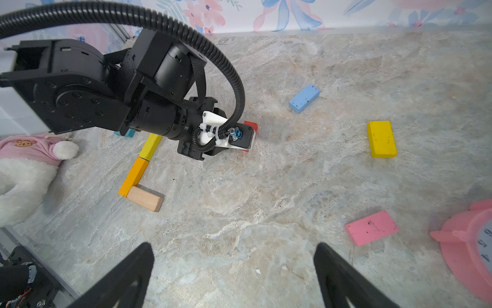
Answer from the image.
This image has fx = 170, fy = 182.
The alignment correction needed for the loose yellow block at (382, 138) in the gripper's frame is 9.9 inches to the right and 0.9 inches down.
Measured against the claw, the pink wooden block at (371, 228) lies right.
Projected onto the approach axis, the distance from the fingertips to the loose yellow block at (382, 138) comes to 8.5 inches.
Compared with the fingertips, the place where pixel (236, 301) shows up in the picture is lower.
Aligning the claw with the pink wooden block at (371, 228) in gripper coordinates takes 7.9 inches to the right and 4.6 inches down.
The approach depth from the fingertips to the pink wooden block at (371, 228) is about 4.8 inches.
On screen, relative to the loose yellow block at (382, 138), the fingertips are lower.
